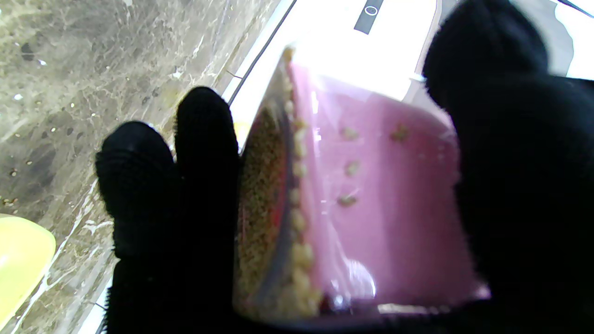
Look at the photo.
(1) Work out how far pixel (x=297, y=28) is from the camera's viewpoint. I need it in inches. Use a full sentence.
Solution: Measured from the camera, pixel (x=297, y=28) is 24.1 in away.
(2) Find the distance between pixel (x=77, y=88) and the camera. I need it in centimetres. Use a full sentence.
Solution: Relative to the camera, pixel (x=77, y=88) sits at a depth of 18.4 cm.
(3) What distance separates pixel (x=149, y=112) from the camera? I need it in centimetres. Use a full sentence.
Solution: Pixel (x=149, y=112) appears at a camera distance of 29.7 cm.
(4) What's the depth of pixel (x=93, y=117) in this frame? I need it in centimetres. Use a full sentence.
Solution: In this image, the depth of pixel (x=93, y=117) is roughly 21.4 cm.
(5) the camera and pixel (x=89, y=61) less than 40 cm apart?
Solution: Yes.
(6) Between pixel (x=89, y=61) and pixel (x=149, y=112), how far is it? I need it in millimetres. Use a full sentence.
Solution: Pixel (x=149, y=112) and pixel (x=89, y=61) are 116 mm apart.
